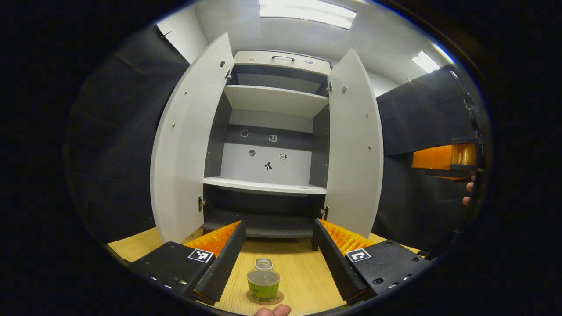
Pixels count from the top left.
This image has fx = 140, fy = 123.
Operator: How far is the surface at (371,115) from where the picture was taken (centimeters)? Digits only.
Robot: 27.6
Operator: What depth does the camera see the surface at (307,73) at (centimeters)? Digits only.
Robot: 53.4
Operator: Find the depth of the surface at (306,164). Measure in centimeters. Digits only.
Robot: 73.5
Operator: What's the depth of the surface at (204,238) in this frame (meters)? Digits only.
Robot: 0.091
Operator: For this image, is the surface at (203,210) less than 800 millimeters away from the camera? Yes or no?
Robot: Yes
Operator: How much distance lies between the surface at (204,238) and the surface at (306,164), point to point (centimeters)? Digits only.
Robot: 67.8
